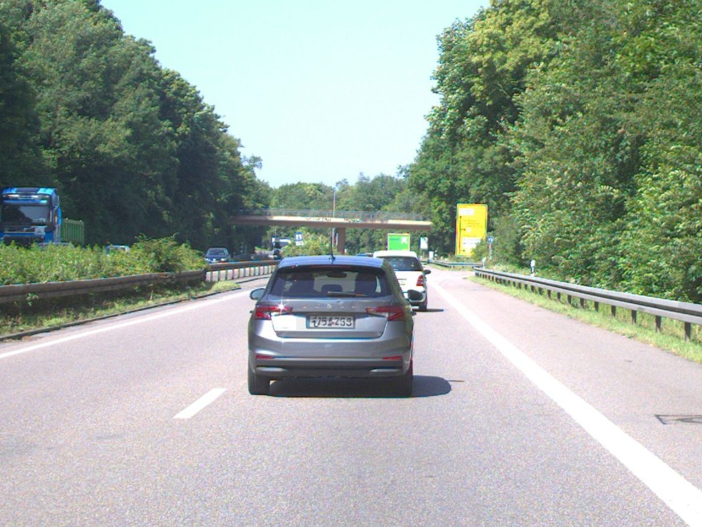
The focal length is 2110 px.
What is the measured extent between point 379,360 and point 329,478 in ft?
20.4

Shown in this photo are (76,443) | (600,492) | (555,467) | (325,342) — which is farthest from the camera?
(325,342)

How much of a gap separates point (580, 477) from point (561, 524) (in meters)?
2.47

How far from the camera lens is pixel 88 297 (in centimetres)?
4686

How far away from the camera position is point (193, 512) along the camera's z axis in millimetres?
12265

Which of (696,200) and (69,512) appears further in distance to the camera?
(696,200)

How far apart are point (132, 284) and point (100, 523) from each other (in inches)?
1610

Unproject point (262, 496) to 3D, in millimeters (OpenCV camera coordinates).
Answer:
(-554, 1439, 13141)

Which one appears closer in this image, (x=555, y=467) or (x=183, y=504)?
(x=183, y=504)

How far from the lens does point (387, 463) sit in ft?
49.7

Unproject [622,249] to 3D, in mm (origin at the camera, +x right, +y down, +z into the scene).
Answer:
(7344, -381, 56958)

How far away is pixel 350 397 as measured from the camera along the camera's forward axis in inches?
857

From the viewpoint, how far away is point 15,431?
57.7ft

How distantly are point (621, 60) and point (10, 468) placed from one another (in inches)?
1928

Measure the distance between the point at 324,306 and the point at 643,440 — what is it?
423 centimetres

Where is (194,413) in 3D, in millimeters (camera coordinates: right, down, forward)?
(-1437, 1370, 19468)

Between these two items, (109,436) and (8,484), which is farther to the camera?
(109,436)

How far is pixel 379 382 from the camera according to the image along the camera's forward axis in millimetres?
20285

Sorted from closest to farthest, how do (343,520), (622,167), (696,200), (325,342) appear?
(343,520)
(325,342)
(696,200)
(622,167)

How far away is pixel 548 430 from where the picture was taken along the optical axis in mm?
18137

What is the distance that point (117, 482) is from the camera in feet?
45.1

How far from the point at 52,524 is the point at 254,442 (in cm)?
512

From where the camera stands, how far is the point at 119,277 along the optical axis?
50.0 m
